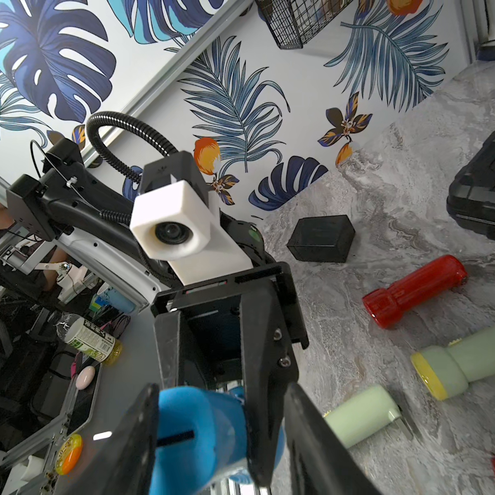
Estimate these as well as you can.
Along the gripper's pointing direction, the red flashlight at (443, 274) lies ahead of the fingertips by 23.8 cm.
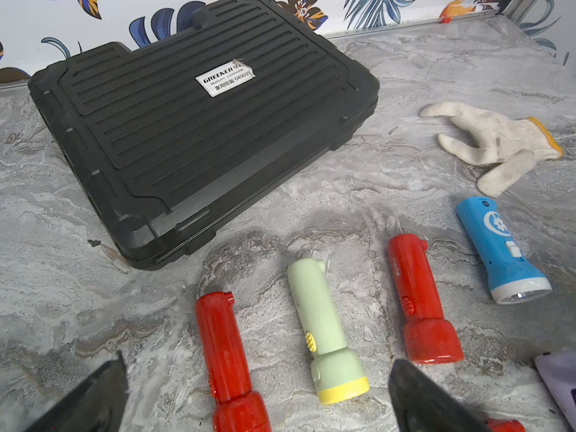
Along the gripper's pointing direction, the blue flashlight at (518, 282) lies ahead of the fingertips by 16.0 cm.
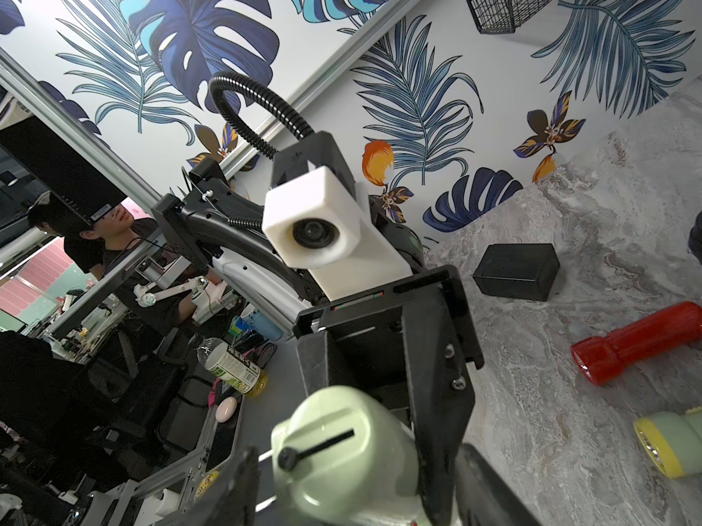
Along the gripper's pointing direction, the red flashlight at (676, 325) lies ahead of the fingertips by 21.7 cm.
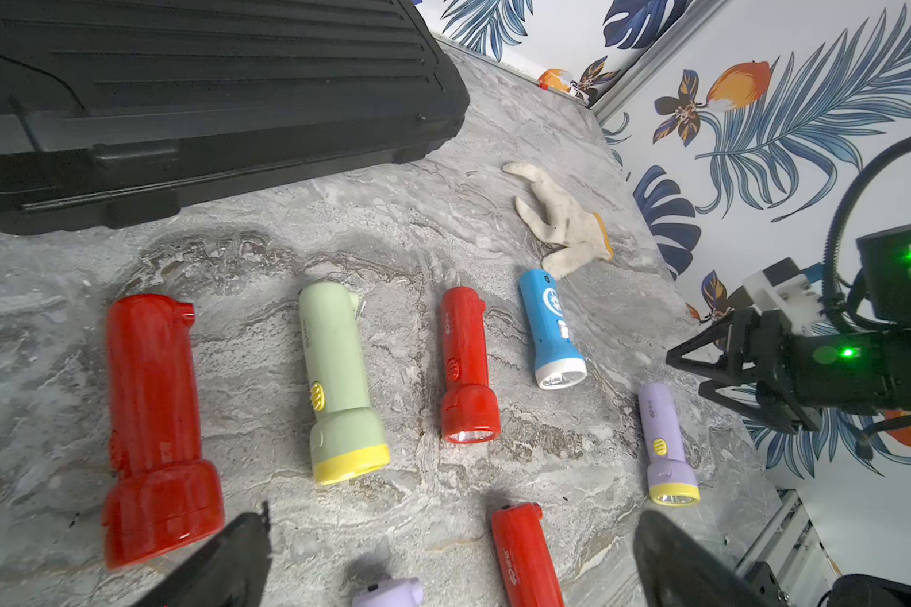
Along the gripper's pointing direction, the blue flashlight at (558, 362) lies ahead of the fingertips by 23.8 cm.
